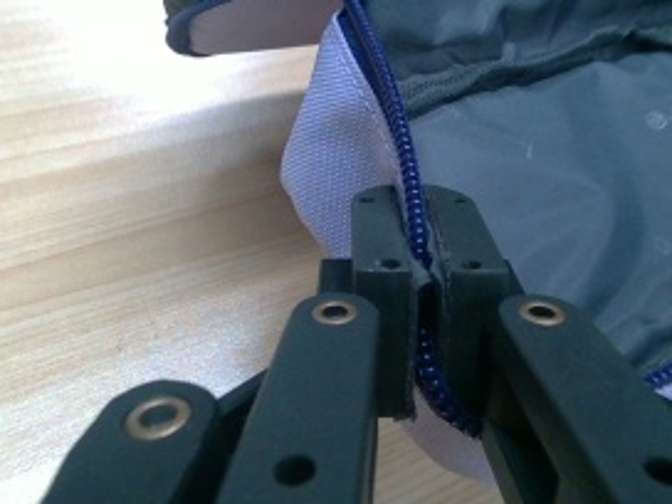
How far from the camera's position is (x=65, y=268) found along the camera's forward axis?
183 millimetres

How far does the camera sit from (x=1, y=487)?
14.7 centimetres

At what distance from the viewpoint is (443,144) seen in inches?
6.96

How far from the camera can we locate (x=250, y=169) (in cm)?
21.7

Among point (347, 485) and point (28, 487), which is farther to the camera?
point (28, 487)

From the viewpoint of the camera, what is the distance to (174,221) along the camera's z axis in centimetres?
19.9

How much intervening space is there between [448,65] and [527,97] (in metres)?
0.032

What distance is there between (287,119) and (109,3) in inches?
4.14

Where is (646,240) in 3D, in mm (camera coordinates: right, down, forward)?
(101, -4, 167)

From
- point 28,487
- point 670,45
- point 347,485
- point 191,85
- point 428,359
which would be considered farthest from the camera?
point 191,85

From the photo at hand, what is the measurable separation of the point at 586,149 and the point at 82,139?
0.612ft

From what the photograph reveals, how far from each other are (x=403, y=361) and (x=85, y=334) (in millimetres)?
123

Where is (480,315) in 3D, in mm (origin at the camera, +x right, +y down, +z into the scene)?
(23, 10, 84)

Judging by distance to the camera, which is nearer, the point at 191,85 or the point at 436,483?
the point at 436,483

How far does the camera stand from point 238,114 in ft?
0.760

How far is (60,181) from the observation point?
0.200m

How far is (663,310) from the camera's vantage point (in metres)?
0.158

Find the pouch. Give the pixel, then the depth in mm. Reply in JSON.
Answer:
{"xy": [613, 154], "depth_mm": 178}

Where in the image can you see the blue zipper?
[401,159]
